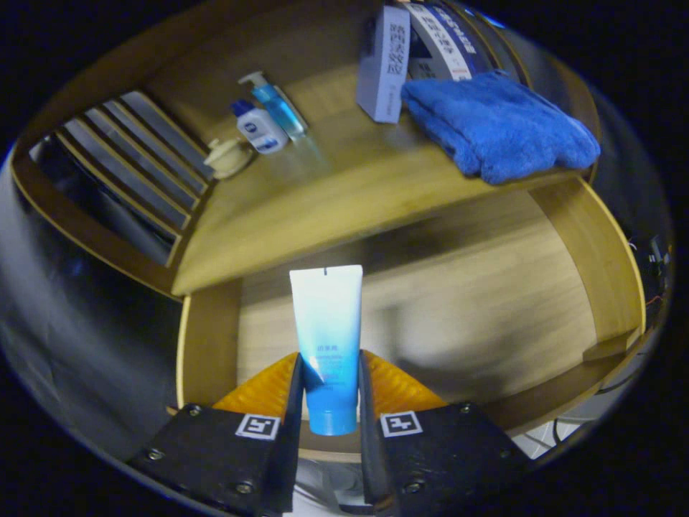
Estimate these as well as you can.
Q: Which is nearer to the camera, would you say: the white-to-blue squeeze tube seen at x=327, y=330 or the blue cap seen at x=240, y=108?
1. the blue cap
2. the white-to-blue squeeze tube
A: 2
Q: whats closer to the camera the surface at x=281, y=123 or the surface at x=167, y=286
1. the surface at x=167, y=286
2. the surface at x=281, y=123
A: 1
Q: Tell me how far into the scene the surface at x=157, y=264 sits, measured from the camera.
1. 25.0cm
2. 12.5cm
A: 1
